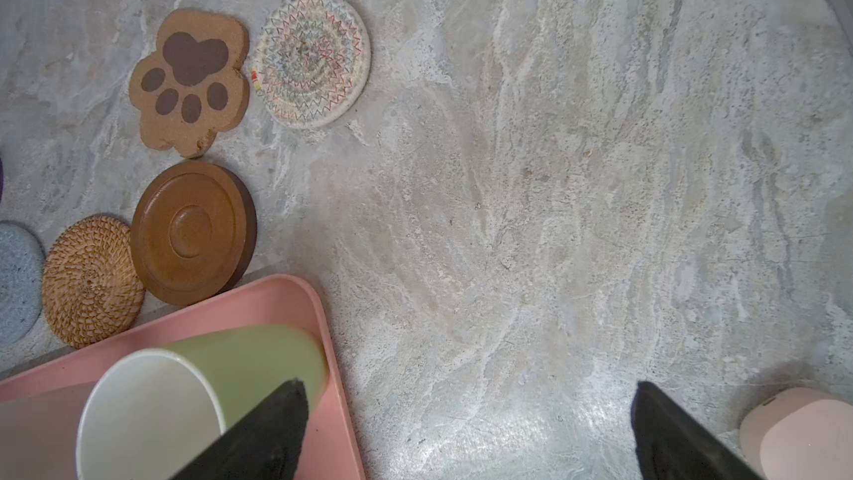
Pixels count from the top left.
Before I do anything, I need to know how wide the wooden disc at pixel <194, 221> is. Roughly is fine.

12 centimetres

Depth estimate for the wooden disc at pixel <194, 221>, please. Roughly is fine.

28 centimetres

